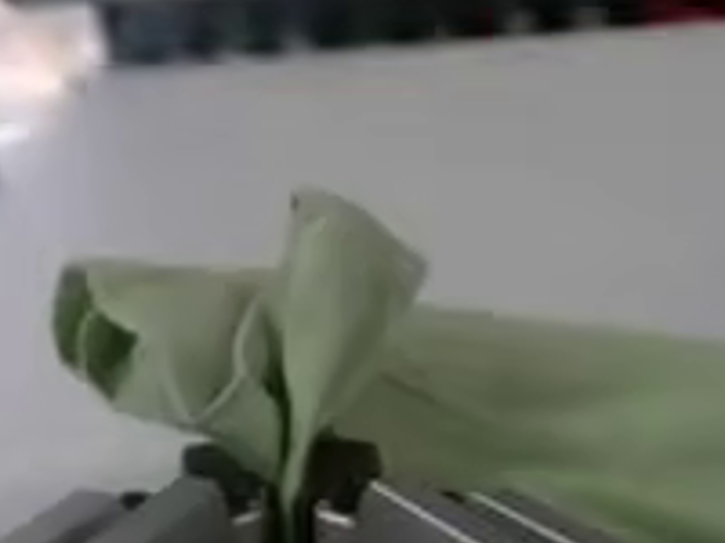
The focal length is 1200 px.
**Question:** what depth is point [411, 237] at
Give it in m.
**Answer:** approximately 0.412 m

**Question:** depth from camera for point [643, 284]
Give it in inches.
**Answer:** approximately 14.6 in

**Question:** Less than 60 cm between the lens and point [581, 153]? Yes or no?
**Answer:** yes

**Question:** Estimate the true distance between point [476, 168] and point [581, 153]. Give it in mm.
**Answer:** approximately 39 mm

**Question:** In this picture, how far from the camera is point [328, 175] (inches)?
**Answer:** approximately 18.0 in

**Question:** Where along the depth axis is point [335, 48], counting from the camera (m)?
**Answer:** approximately 1.243 m

